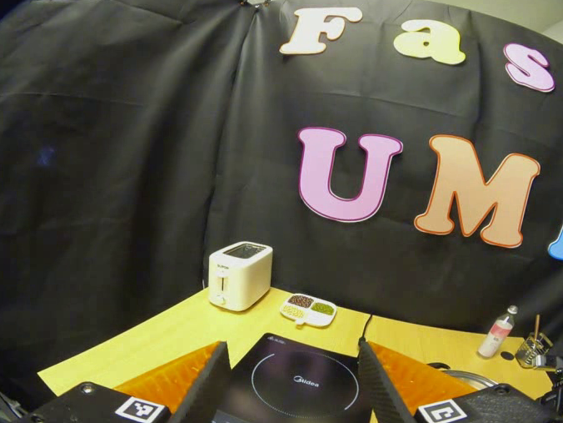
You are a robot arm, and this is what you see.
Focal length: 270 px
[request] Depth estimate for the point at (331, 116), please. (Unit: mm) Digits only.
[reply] 746
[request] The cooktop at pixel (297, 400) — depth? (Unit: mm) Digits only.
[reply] 318
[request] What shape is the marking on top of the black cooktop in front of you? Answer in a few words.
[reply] A circle
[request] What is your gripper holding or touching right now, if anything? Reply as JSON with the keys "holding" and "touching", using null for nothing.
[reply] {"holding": null, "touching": null}
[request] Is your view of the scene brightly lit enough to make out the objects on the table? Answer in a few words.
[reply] Yes, lit well enough
